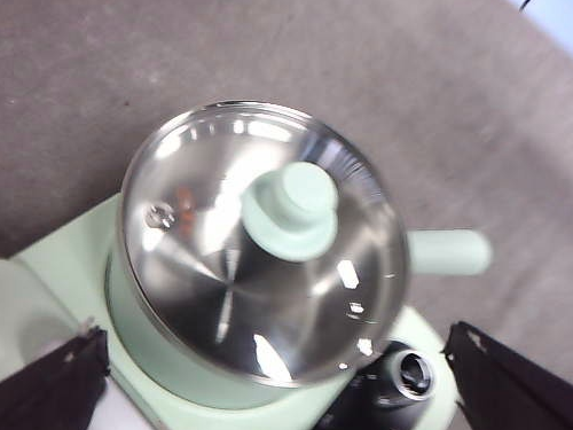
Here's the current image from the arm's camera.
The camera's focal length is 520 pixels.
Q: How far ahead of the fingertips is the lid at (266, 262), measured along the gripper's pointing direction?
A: 123 millimetres
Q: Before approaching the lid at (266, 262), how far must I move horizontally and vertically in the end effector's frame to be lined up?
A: left 7 millimetres, down 38 millimetres
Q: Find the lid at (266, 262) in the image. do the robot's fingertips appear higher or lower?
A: lower
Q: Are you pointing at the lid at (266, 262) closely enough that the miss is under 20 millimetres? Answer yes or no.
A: no
